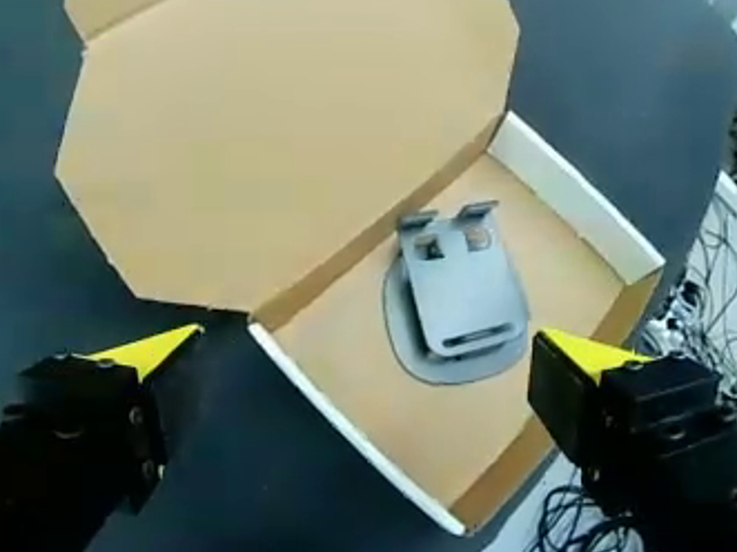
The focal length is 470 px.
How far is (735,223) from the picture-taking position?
1271 mm

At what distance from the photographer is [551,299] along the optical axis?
27.0 cm

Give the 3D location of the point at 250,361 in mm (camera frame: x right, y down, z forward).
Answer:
(-61, 47, 242)

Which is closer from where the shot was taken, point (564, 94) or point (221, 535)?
point (221, 535)

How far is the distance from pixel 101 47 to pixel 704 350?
58.29 inches

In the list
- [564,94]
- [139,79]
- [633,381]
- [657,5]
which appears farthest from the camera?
[657,5]

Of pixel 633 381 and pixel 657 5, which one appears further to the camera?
pixel 657 5

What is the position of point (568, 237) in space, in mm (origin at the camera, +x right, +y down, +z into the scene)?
(129, -21, 285)

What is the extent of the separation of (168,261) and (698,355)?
1.388 metres

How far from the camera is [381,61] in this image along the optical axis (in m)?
0.223

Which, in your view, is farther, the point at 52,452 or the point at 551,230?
the point at 551,230

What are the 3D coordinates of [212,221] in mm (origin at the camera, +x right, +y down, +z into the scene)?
(-67, -22, 195)

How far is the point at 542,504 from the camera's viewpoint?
0.860 metres

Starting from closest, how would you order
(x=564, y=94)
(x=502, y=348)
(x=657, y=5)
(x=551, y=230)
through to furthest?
(x=502, y=348), (x=551, y=230), (x=564, y=94), (x=657, y=5)

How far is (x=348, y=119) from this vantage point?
0.721 feet

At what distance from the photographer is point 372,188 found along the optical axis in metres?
0.231

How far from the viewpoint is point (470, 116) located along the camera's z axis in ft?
0.826

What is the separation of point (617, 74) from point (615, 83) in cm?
1.3

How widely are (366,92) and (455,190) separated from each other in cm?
9.2

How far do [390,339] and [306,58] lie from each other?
150 mm

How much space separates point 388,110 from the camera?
229 millimetres

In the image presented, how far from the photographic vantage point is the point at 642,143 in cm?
32.3

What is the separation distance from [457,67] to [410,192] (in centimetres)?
7.9
